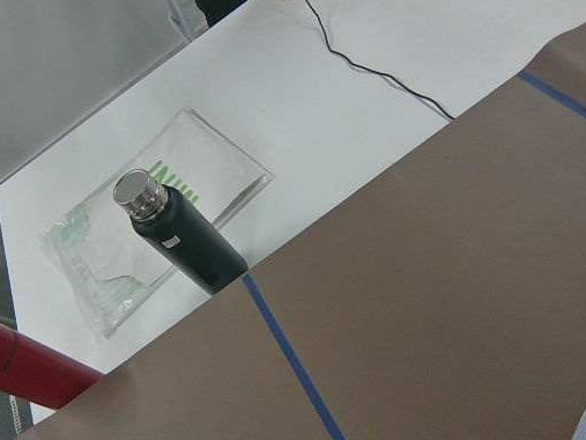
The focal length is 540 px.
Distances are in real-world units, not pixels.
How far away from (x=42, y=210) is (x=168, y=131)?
0.291m

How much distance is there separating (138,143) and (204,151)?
0.566ft

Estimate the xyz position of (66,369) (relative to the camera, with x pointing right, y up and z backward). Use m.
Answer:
(-0.270, -0.178, -0.634)

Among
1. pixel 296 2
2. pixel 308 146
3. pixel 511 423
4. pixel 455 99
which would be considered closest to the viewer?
pixel 511 423

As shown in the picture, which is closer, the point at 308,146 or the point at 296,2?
the point at 308,146

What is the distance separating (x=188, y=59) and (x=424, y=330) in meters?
0.836

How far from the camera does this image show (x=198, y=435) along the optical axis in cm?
53.9

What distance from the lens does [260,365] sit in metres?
0.557

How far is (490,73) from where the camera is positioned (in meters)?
0.793

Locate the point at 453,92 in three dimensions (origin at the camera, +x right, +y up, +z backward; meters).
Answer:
(0.237, 0.188, -0.802)

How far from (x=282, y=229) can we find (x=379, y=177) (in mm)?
204

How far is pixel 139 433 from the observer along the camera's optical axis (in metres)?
0.567

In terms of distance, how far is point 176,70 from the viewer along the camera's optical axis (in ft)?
3.703

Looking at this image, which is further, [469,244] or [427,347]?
[469,244]

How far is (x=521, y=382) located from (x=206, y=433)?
30.5 centimetres

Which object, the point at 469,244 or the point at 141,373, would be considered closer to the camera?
the point at 469,244

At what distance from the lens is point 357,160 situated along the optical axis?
2.634 feet

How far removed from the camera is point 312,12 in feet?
3.453

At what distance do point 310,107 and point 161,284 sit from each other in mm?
378

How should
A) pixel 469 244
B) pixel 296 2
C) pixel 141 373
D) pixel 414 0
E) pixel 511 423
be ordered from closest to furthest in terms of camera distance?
pixel 511 423
pixel 469 244
pixel 141 373
pixel 414 0
pixel 296 2

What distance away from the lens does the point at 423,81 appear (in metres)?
0.838

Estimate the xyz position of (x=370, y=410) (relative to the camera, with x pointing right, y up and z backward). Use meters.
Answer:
(0.071, -0.174, -0.487)

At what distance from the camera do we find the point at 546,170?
1.808 feet
